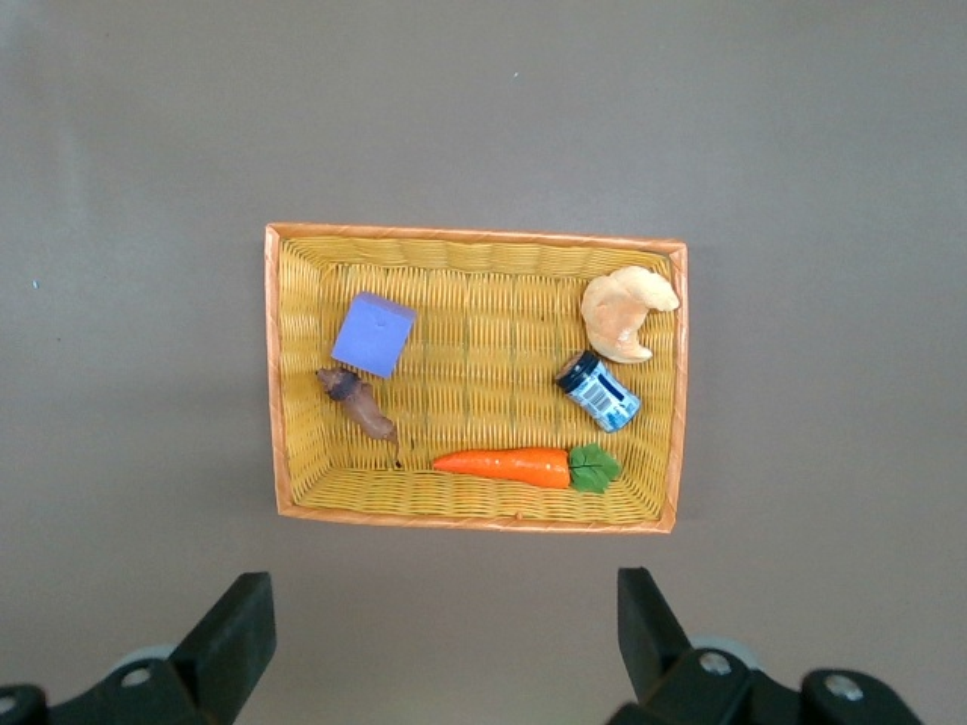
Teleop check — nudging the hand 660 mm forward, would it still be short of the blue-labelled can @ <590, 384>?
No
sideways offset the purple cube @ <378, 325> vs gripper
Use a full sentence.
Taken left-right from the claw, the purple cube @ <378, 325> is located 86 mm left.
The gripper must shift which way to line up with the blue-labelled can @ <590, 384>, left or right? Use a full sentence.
For alignment with the blue-labelled can @ <590, 384>, the direction of travel is right.
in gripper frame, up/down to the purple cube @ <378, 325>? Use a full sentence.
To line the gripper up with the purple cube @ <378, 325> in its own frame, it must move 52 mm up.
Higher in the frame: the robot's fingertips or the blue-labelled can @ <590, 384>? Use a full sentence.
In the frame, the blue-labelled can @ <590, 384> appears higher than the robot's fingertips.
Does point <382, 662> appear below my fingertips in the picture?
Yes.
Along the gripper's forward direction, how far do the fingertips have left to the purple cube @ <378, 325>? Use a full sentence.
Moving straight along its axis, the tool tip reaches the level of the purple cube @ <378, 325> after 390 mm.
